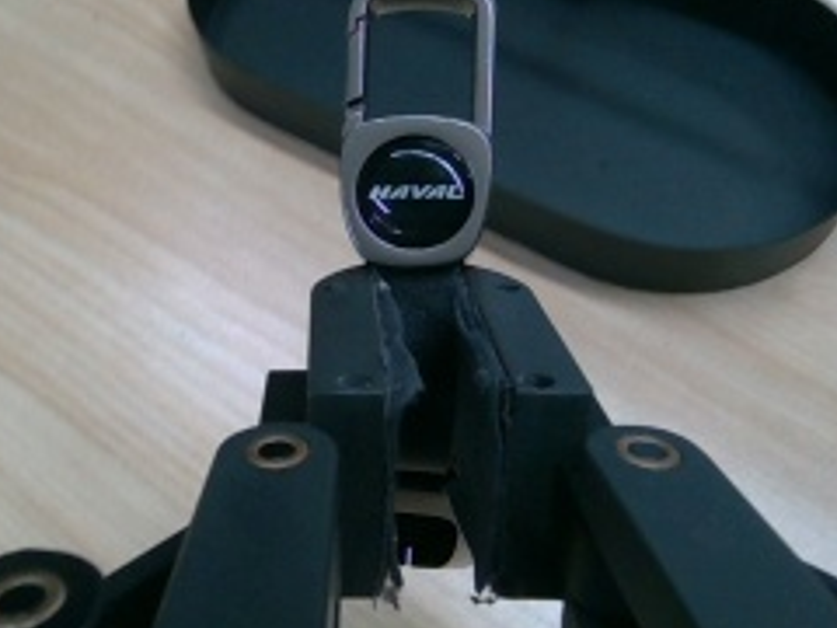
(1) Determine whether the round dark HAVAL badge at (x=416, y=197) is narrower than 3 centimetres.
Solution: yes
(2) If I drew a straight line from the round dark HAVAL badge at (x=416, y=197) to the black oval tray at (x=692, y=95), how long would it be? Answer in cm. Roughly is fine. Tell me briefly.
Solution: I'd say 25 centimetres.
(3) Which of the round dark HAVAL badge at (x=416, y=197) or the black oval tray at (x=692, y=95) is the shorter distance from the camera? Tell me briefly.
Solution: The round dark HAVAL badge is the nearer one.
